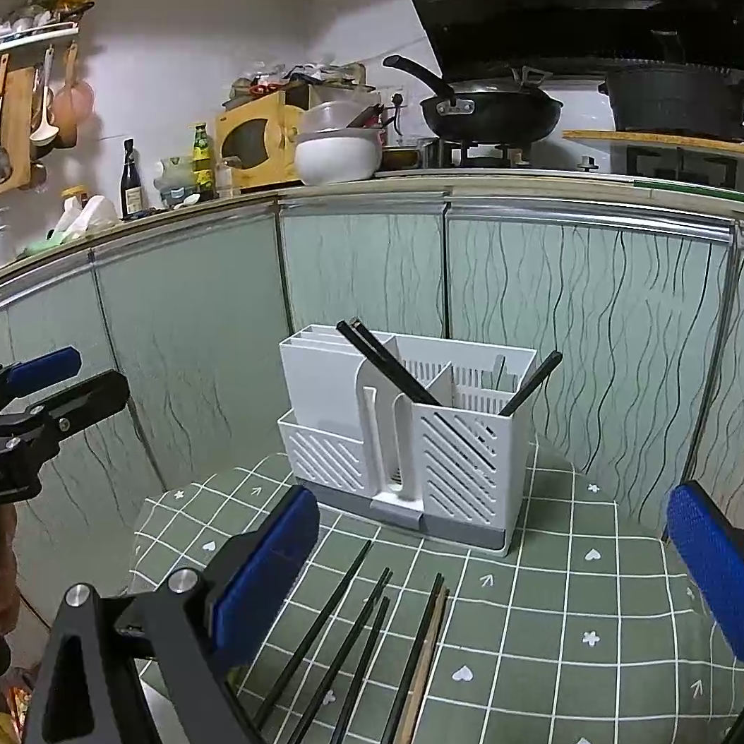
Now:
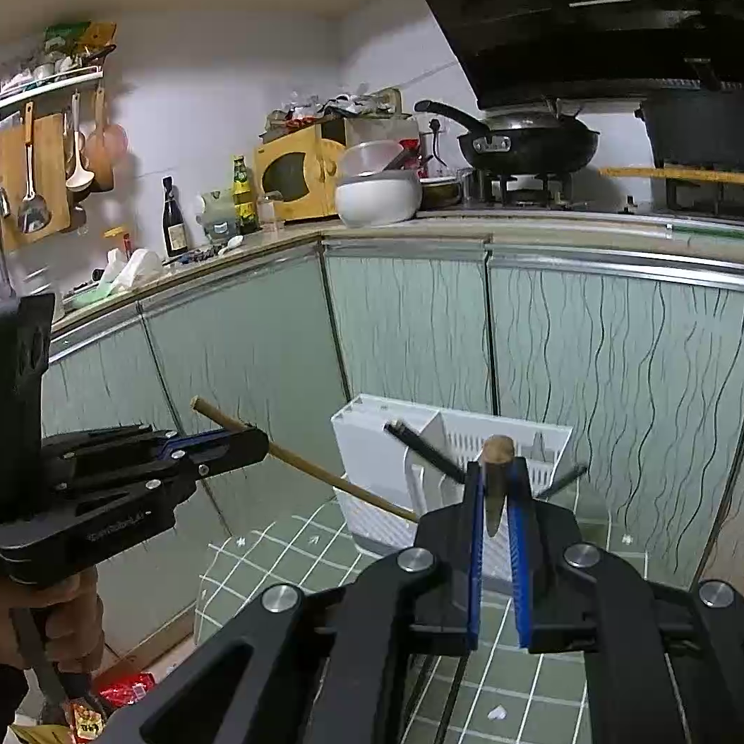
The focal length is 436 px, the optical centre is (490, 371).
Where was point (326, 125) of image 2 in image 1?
[290, 92]
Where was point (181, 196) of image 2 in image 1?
[140, 160]
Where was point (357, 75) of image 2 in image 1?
[323, 50]
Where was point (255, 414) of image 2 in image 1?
[197, 370]
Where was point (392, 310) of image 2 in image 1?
[346, 268]
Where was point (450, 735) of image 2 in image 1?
[409, 701]
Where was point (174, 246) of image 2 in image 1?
[130, 209]
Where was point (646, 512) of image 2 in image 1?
[606, 477]
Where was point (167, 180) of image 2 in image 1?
[128, 142]
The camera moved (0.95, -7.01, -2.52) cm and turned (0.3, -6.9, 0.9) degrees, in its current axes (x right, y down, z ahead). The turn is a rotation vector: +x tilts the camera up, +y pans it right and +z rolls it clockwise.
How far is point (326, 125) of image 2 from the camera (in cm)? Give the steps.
Match in image 1: (290, 92)
Lens distortion: too large to triangulate
Depth ≈ 100.3 cm
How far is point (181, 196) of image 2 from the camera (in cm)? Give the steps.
Match in image 1: (140, 160)
Lens distortion: too large to triangulate
Depth ≈ 99.9 cm
